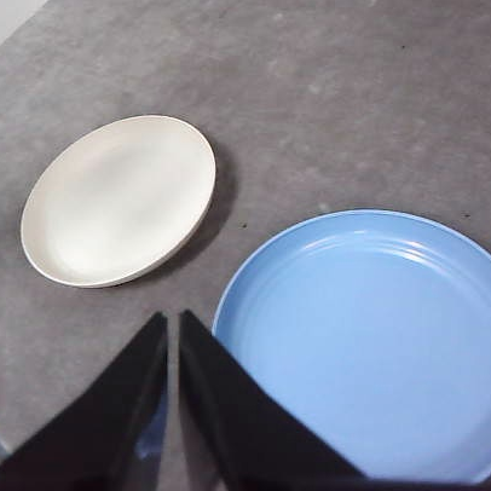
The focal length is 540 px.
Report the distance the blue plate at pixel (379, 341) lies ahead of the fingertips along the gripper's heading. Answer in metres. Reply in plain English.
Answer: The approach depth from the fingertips to the blue plate at pixel (379, 341) is about 0.201 metres.
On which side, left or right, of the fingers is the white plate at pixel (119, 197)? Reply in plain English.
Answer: To grasp the white plate at pixel (119, 197), the jaws have to slide left.
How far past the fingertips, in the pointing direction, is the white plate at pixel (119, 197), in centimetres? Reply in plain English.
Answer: Along the gripper's pointing direction, the white plate at pixel (119, 197) lies ahead of the fingertips by 39.7 centimetres.
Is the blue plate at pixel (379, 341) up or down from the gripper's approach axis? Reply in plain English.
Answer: For pointing at the blue plate at pixel (379, 341), the required vertical shift in the gripper frame is down.
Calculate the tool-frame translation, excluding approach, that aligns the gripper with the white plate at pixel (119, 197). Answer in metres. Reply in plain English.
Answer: To line the gripper up with the white plate at pixel (119, 197) in its own frame, it should move 0.051 metres left and 0.121 metres down.
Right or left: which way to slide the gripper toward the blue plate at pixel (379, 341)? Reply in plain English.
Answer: To line up with the blue plate at pixel (379, 341), the gripper must shift right.
